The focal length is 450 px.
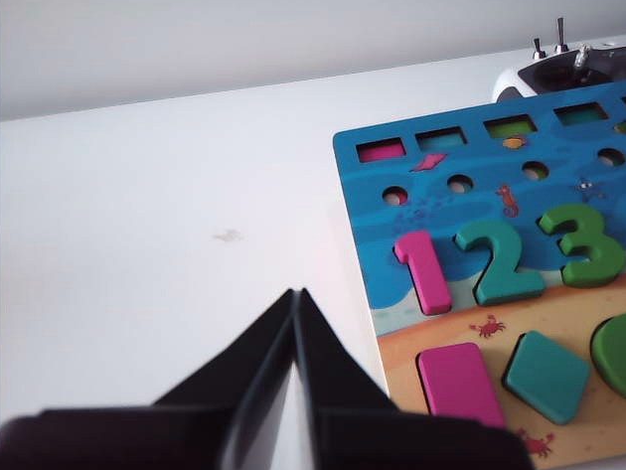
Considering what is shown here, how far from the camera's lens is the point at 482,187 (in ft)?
0.68

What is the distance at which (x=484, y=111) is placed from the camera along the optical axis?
23.5cm

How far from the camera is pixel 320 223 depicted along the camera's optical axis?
281mm

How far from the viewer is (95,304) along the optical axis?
25.0 centimetres

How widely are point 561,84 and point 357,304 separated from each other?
0.631ft

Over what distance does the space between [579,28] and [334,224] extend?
43.8cm

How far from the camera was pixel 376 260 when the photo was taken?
0.19 m

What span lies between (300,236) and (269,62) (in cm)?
29.3

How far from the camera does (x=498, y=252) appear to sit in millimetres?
182

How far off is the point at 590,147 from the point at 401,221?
0.10 m

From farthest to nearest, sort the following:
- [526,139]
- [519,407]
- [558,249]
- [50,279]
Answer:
[50,279] > [526,139] > [558,249] > [519,407]

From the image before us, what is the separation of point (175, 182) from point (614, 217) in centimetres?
27.9

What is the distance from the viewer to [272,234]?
278 millimetres

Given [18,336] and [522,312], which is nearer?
[522,312]

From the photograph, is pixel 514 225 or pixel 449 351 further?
pixel 514 225

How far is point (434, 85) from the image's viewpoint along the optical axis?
0.43 metres

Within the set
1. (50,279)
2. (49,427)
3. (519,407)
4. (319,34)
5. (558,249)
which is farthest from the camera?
(319,34)

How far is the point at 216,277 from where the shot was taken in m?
0.25

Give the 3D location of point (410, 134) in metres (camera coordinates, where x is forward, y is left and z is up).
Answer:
(0.232, -0.051, 0.052)

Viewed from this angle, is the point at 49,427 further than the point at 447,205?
No

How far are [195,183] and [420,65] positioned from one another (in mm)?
286

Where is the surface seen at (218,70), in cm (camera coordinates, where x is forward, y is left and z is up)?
(49.4, 10.3, 17.9)

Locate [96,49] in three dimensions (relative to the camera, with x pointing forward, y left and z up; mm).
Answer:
(468, 221, 190)
